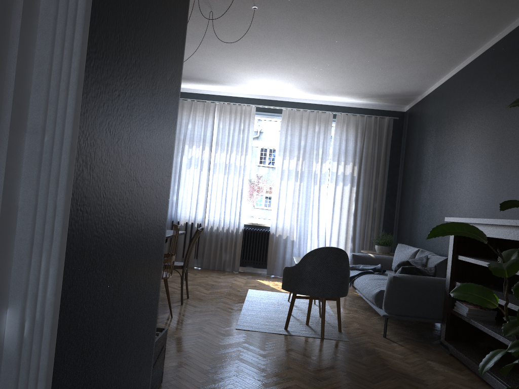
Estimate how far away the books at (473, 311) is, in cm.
372.7
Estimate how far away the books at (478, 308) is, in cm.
372.8
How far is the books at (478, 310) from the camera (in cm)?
373.1
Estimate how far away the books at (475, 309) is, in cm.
372.9
